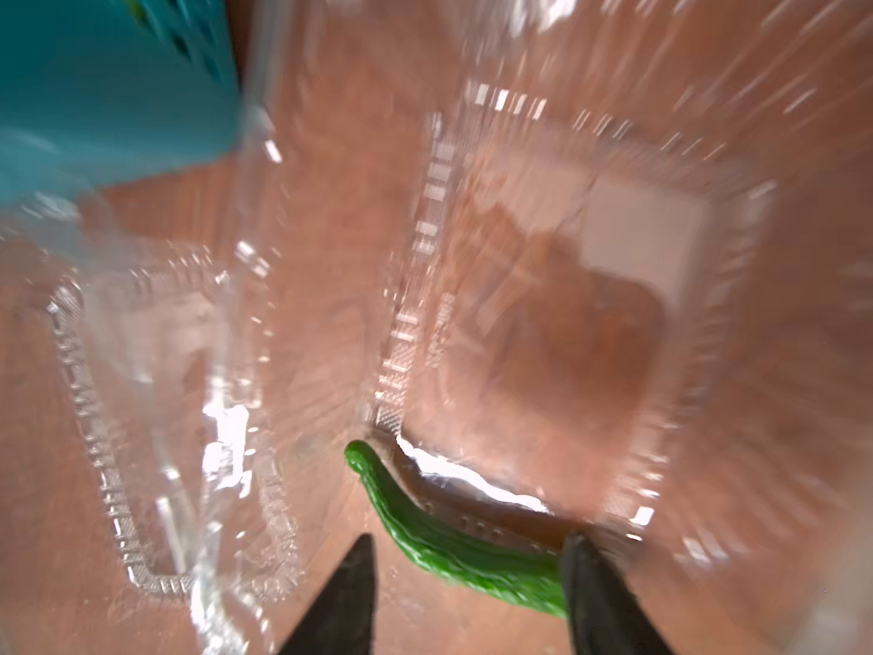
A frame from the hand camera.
direction to move the teal basket at (79, 77) to reach the container at (638, 248), left or right: right
Judged by distance to the camera, the container at (638, 248) versus the teal basket at (79, 77) is farther.
The way the teal basket at (79, 77) must go, vertically in the frame, to land at the container at (638, 248) is down.
